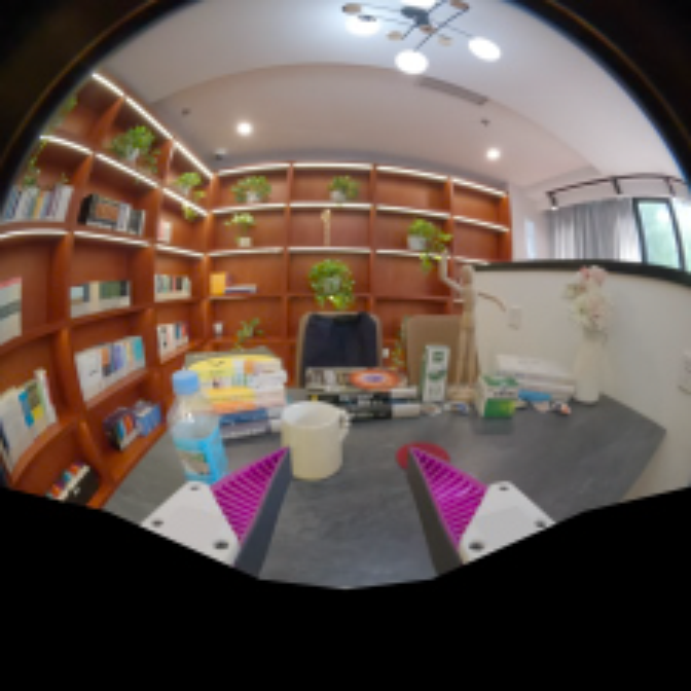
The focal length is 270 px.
which of the white cup at pixel (316, 439) and pixel (455, 424) does the camera see from farther away
Answer in JSON.
=> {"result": "pixel (455, 424)"}
Kindly provide the distance between the grey table at pixel (556, 464) and the white cup at pixel (316, 439). Report lengths in m. Answer in JSON.
=> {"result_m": 0.398}
How far does the grey table at pixel (556, 464) lie from the point of view of this shot? Report lengths in m. Answer in JSON.
=> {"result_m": 0.306}
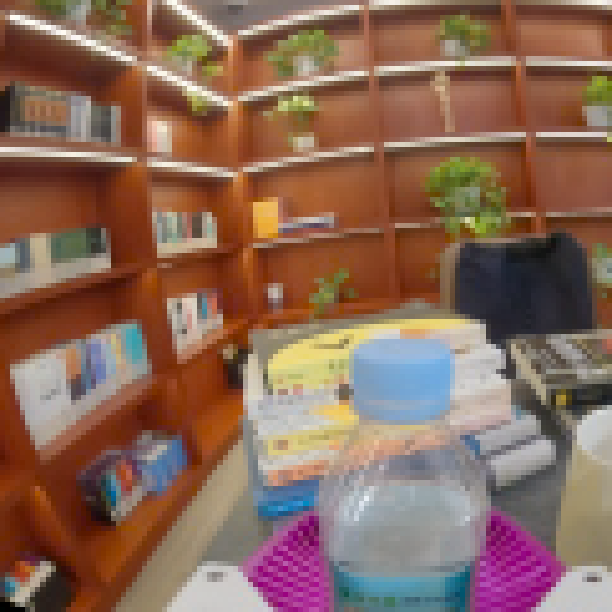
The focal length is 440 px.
which of pixel (447, 134) and pixel (184, 569) does the camera see from farther away
Answer in JSON.
=> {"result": "pixel (447, 134)"}
Kindly provide the distance between pixel (184, 569) and pixel (270, 134). Report lengths in m. Answer in JSON.
=> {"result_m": 2.241}
How far does pixel (376, 220) lie from the point of view of this shot? Report lengths in m. Answer in JSON.
=> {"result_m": 2.398}
